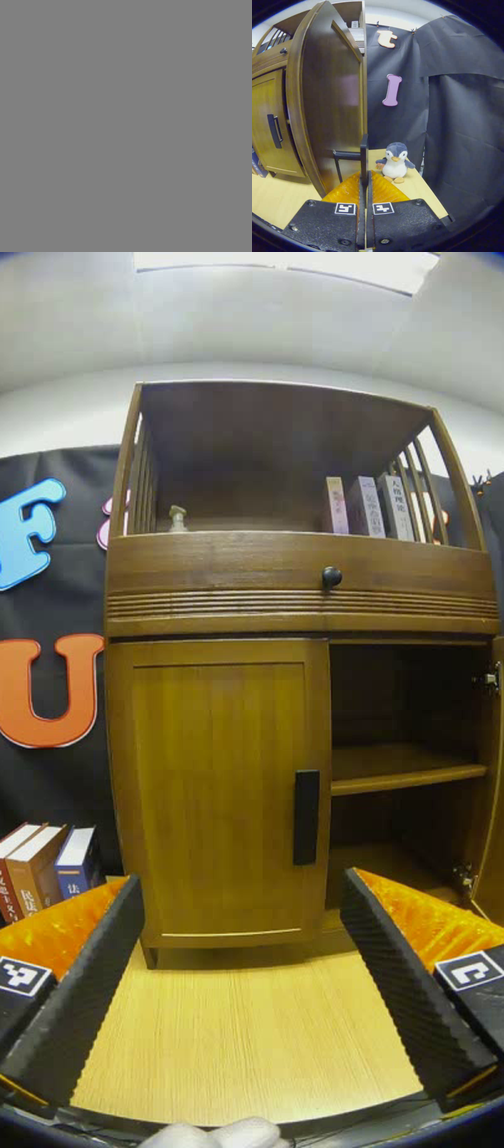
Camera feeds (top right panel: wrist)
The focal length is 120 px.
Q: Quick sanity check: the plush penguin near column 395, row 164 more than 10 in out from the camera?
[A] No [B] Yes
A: [B] Yes
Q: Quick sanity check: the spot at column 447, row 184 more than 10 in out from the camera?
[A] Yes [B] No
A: [A] Yes
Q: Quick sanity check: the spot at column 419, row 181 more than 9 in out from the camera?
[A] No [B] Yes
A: [B] Yes
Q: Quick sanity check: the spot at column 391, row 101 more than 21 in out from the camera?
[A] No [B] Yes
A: [B] Yes
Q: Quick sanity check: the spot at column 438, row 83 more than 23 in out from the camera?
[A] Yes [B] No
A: [A] Yes
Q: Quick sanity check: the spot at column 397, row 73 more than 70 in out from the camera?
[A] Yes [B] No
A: [B] No
